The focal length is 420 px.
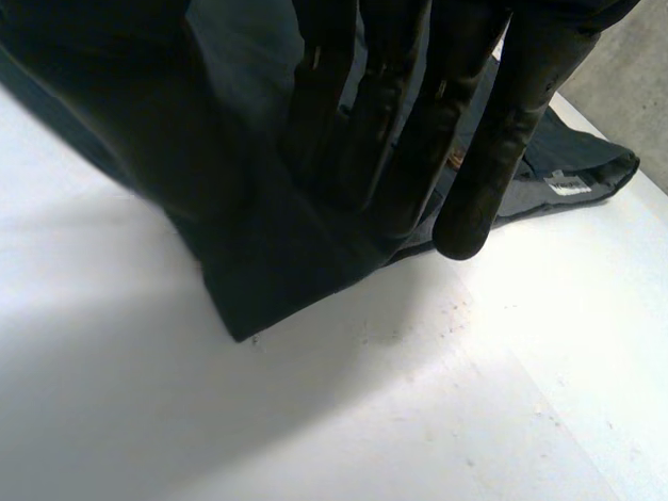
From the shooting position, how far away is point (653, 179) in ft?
1.85

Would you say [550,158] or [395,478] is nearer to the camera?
[395,478]

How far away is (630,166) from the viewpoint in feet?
1.15

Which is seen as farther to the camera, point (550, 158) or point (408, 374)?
point (550, 158)

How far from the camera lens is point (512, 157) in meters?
0.11

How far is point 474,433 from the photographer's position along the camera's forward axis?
0.440 ft

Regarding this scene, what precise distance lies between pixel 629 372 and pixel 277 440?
0.18 m

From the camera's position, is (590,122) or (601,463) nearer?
(601,463)

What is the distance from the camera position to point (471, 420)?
0.14 metres

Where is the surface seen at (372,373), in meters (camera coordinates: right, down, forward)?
(0.012, 0.038, 0.130)

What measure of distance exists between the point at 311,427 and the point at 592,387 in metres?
0.13

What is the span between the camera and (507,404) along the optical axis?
14.7 centimetres

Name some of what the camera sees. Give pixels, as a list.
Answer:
- cloth (271, 272)

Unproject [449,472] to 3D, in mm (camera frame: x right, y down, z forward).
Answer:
(34, 65, 123)

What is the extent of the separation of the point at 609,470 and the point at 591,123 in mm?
593

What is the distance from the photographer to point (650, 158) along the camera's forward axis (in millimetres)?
563

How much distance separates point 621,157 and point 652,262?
8.8cm

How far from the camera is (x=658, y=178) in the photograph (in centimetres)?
56.0
